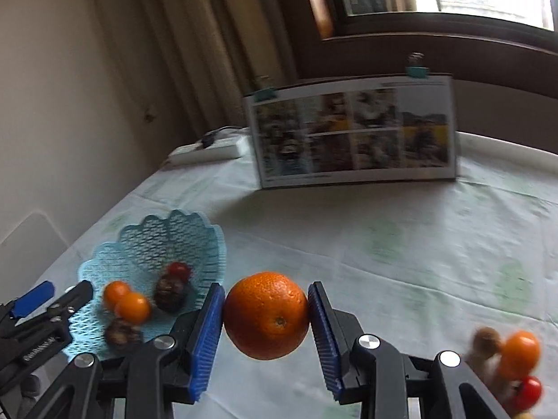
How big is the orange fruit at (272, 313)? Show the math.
Actual size ~ 3.6 cm
Edges: (226, 331), (306, 300)
Apparent size = sqrt((306 - 226)**2 + (331 - 300)**2) = 86 px
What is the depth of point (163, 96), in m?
0.835
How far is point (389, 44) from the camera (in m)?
0.554
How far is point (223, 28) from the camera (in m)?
0.641
